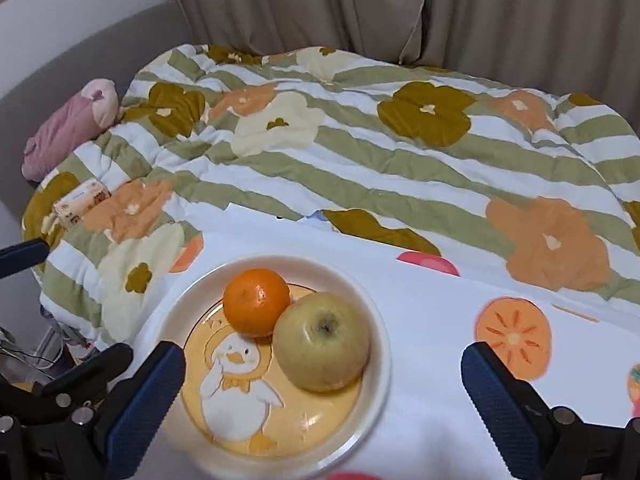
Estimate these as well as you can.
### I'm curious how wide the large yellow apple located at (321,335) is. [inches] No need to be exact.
3 in

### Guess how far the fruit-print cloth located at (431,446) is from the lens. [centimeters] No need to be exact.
21 cm

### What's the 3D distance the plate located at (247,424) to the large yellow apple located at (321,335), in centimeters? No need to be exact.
10 cm

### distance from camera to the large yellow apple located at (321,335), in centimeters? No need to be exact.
21 cm

